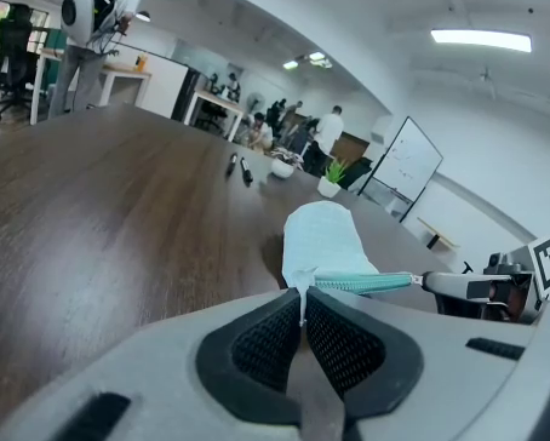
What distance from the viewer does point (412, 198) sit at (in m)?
2.400

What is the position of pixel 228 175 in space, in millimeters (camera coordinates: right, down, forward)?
(-95, -90, 360)

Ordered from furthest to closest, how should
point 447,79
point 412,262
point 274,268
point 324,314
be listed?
1. point 447,79
2. point 412,262
3. point 274,268
4. point 324,314

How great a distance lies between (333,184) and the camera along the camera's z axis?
520mm

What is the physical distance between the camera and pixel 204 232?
20.9cm

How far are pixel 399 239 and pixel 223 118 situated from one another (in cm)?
420.1

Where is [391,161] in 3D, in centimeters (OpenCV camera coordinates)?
(146.4, -72.1, 194.6)

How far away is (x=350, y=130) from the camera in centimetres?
404.0

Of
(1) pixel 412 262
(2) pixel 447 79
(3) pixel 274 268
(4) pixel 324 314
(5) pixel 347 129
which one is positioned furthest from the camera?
(5) pixel 347 129

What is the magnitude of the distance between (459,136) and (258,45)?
5.513 m

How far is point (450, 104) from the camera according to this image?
1.893 meters

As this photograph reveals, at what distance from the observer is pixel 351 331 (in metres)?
0.072

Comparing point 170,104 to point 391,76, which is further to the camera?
point 391,76

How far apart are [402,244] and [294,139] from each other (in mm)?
3996

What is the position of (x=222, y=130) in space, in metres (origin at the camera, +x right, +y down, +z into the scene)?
(-1.236, -2.009, 3.813)

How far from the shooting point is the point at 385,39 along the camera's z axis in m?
1.873

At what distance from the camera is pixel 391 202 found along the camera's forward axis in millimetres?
2392

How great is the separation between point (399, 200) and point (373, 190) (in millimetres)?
446

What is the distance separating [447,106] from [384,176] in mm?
2031

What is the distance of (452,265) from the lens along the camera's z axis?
192.0 cm

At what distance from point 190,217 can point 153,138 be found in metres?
0.258

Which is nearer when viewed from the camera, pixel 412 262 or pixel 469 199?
pixel 412 262

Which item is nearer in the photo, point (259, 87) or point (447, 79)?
point (447, 79)
